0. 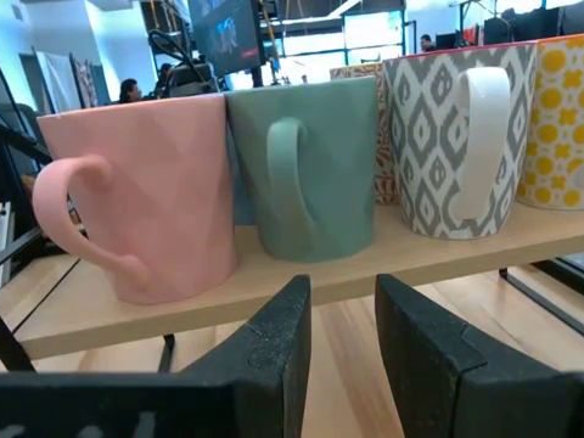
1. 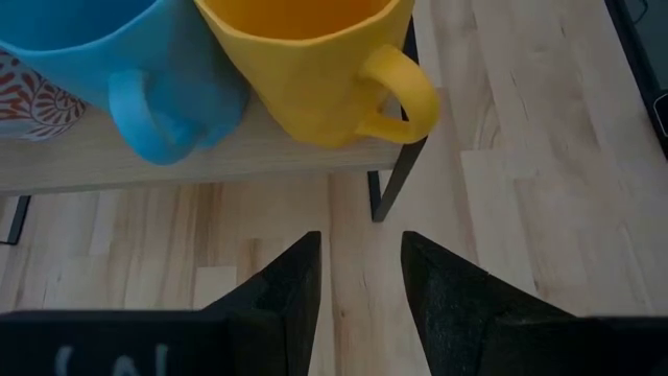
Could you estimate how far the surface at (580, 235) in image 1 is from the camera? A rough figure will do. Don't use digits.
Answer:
three hundred nineteen millimetres
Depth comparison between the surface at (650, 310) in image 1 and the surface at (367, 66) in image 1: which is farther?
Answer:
the surface at (650, 310) in image 1
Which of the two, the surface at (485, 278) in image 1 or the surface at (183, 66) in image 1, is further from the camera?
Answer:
the surface at (183, 66) in image 1
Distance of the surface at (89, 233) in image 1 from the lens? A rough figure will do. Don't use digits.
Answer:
three hundred fifty-seven millimetres
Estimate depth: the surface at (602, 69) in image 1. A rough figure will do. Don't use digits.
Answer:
three hundred seventy-four millimetres
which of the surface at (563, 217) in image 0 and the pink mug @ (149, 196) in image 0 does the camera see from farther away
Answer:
the surface at (563, 217) in image 0
